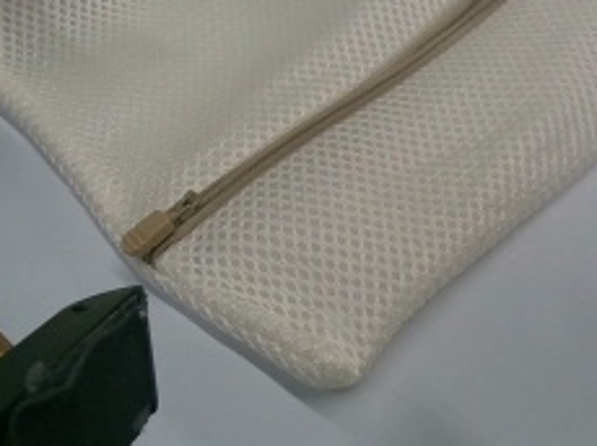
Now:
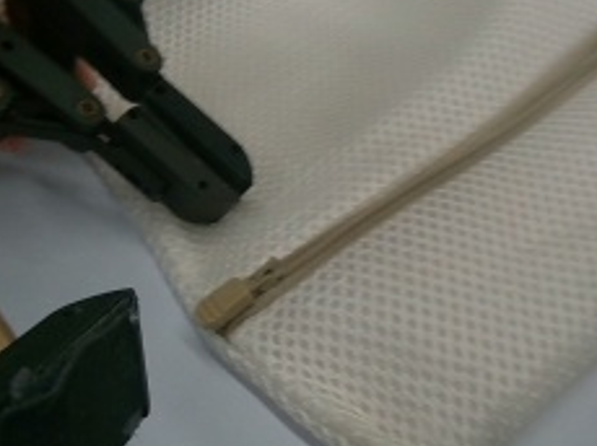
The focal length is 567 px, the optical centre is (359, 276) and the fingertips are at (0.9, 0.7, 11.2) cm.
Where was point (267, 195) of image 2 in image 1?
[183, 136]
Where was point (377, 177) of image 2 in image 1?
[284, 117]
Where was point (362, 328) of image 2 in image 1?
[272, 243]
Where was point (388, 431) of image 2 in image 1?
[298, 327]
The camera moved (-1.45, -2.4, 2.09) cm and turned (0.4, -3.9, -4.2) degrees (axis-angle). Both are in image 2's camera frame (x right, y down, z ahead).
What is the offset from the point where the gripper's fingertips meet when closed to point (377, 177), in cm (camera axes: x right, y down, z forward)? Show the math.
Match in image 1: (284, 117)
Lens distortion: small
Without the rotation = (284, 117) rotated by (-0.4, 3.9, 4.2) degrees = (335, 119)
Disparity in y = 119 - 177 = -58 px
Pixels from centre = 119 - 276 = -157 px
Depth = (focal length · move down - pixels from centre · move ahead) / disparity = (567 · (-2.4) - (-157) · 2.09) / (-58) = (-1360.8 - (-328.13)) / (-58) = -1032.67 / (-58) = 17.8 cm
Right of the camera = (x - centre x) · depth / focal length = (377 - 359) · 17.8 / 567 = 0.6 cm
Down from the camera = (y - centre y) · depth / focal length = (177 - 276) · 17.8 / 567 = -3.1 cm
Offset = (right, down, depth) - fingertips = (0.6, -3.1, 17.8) - (0.9, 0.7, 11.2) = (-0.3, -3.8, 6.6) cm
Is that point where the fingertips would close? no
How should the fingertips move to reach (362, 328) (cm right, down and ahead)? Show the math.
Match in image 1: (272, 243)
Lens distortion: small
Without the rotation = (272, 243) rotated by (-0.4, 3.9, 4.2) degrees = (314, 242)
Disparity in y = 242 - 328 = -86 px
Pixels from centre = 242 - 276 = -34 px
Depth = (focal length · move down - pixels from centre · move ahead) / disparity = (567 · (-2.4) - (-34) · 2.09) / (-86) = (-1360.8 - (-71.06)) / (-86) = -1289.74 / (-86) = 15.0 cm
Right of the camera = (x - centre x) · depth / focal length = (362 - 359) · 15.0 / 567 = 0.1 cm
Down from the camera = (y - centre y) · depth / focal length = (328 - 276) · 15.0 / 567 = 1.4 cm
Offset = (right, down, depth) - fingertips = (0.1, 1.4, 15.0) - (0.9, 0.7, 11.2) = (-0.8, 0.7, 3.8) cm
Is that point where the fingertips would close? no
